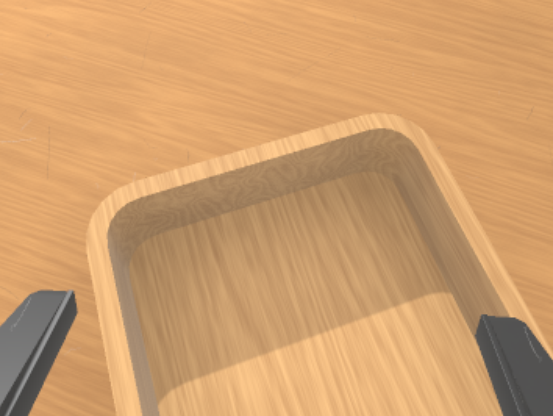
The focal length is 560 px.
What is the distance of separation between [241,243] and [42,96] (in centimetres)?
12.3

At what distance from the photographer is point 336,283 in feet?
0.737

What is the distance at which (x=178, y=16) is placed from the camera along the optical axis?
28.6cm

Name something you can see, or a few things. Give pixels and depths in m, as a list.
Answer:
- tray (308, 335): 0.216 m

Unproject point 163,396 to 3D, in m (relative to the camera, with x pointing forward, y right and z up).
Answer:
(0.207, -0.040, -0.066)

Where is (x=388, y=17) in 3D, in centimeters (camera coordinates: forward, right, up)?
(28.8, 6.0, 10.1)

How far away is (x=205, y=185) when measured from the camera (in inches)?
8.20

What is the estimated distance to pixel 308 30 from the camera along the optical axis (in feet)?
0.929

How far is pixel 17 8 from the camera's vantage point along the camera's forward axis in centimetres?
28.7

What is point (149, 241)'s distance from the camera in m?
0.231

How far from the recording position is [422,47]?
27.9 cm

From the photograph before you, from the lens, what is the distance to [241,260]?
228 millimetres
